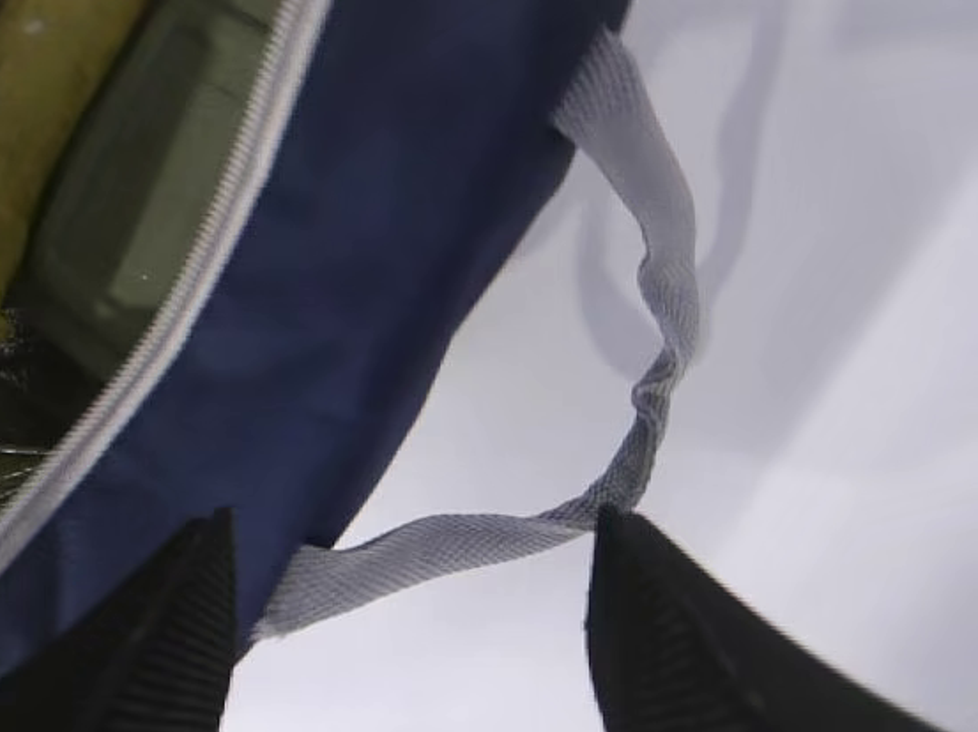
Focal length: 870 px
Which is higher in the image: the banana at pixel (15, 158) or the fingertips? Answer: The banana at pixel (15, 158).
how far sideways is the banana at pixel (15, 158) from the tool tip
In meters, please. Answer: 0.120 m left.
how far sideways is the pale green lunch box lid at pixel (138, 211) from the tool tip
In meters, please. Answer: 0.086 m left.
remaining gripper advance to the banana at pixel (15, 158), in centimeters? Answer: About 18.4 cm.
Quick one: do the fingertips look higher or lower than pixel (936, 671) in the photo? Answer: Higher.
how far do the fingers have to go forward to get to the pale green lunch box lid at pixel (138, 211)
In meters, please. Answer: About 0.193 m.
